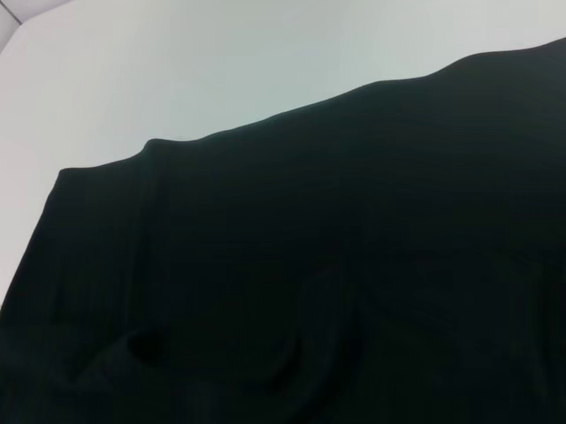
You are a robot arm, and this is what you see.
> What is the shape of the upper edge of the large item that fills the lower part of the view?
Its upper edge is an uneven, gently wavy line that rises towards the right.
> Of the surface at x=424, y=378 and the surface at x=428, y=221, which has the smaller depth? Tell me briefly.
The surface at x=424, y=378.
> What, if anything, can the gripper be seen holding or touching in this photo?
No gripper is clearly visible
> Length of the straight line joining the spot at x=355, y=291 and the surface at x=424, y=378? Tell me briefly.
That's roughly 2.8 inches.
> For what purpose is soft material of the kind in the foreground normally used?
It appears to be fabric, which is normally used for making clothing or coverings.
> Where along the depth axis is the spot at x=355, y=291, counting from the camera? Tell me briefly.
Around 13.5 inches.
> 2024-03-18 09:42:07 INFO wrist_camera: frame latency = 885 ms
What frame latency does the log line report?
885 ms
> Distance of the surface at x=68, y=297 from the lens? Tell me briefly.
Approximately 18.2 inches.
